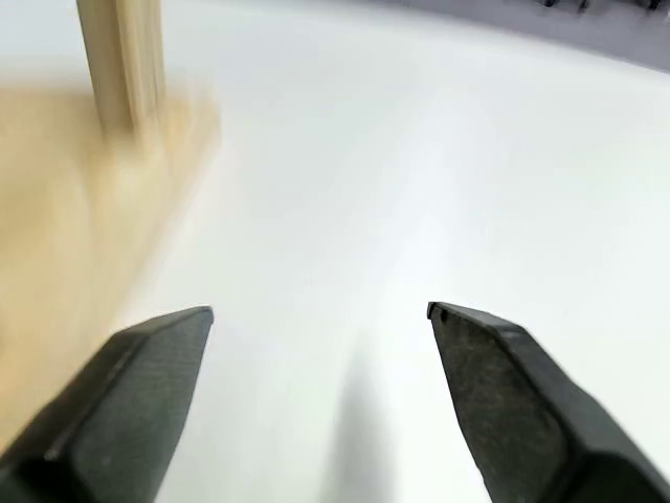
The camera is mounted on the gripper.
Between the point at <487, 465> and the point at <384, 437>, the one lying at greater depth is the point at <384, 437>.
The distance from the camera to the point at <268, 441> comes out to 0.113 m.
The point at <495, 434> is at a depth of 0.065 m.
Measured from the camera, the farther of the point at <452, 335> and the point at <169, 217> is the point at <169, 217>.
